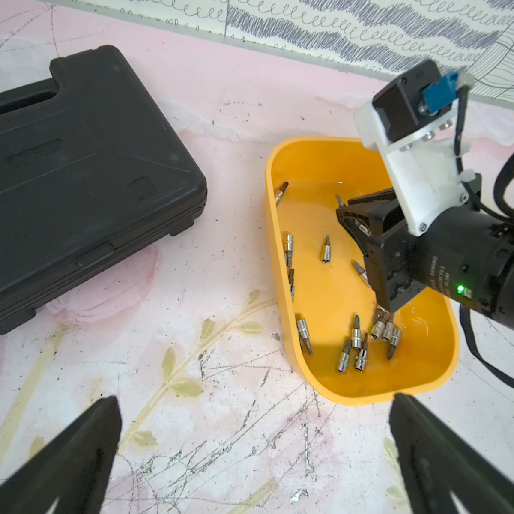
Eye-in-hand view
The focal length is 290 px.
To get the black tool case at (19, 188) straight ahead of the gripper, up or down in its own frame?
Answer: up
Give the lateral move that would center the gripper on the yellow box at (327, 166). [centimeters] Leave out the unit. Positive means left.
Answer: -8.7
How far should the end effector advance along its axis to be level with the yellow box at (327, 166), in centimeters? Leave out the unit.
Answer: 29.0
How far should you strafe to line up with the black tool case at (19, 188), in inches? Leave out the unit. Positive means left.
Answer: +7.4
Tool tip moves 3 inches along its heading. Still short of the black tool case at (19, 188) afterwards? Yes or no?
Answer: yes
